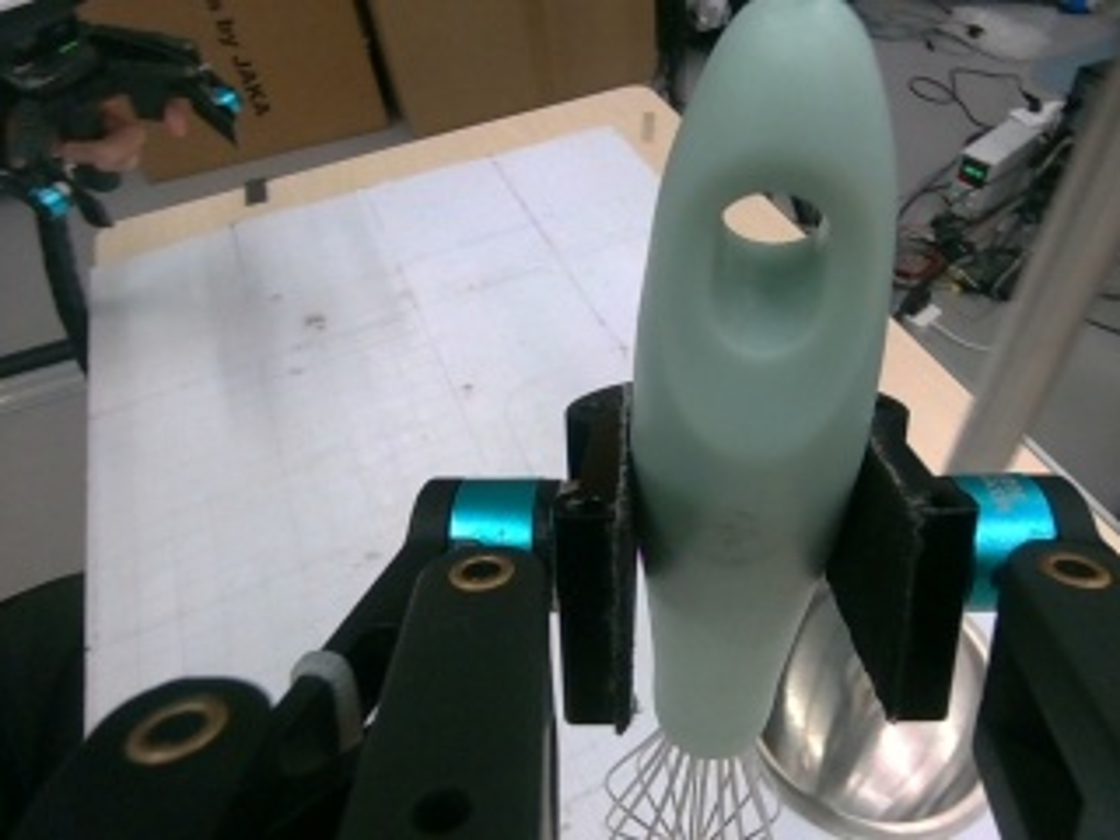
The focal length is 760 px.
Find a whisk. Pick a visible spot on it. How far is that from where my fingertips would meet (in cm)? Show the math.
Where the fingertips would meet: pixel (710, 463), depth ≈ 11.2 cm
Whisk: pixel (761, 313), depth ≈ 7.5 cm
Ahead = object depth - fingertip depth = 7.5 - 11.2 = -3.7 cm
Right of the fingertips ≈ 0.2 cm
Down from the fingertips ≈ -1.7 cm
Distance = √(ahead² + right² + down²) = √((-3.7)² + 0.2² + (-1.7)²) = 4.1 cm
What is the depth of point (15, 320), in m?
1.62
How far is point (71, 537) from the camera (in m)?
1.27
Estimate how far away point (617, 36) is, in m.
2.12
